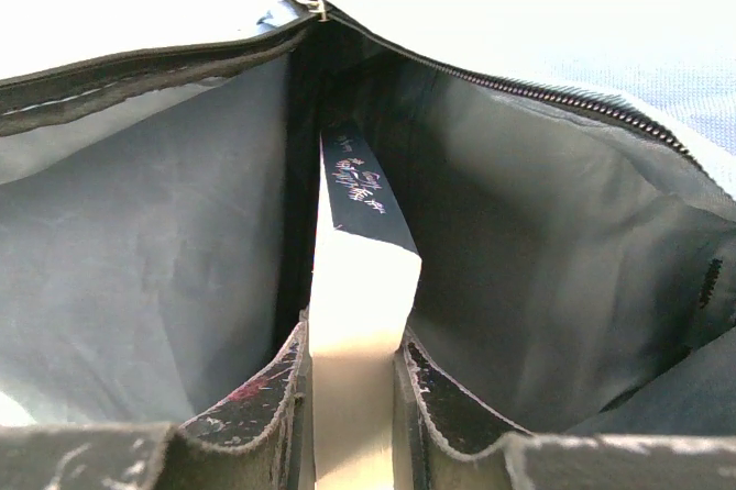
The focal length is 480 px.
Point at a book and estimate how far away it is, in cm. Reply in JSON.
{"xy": [366, 260], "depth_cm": 10.5}
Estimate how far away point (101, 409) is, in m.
0.24
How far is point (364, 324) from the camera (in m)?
0.11
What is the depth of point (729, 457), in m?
0.03
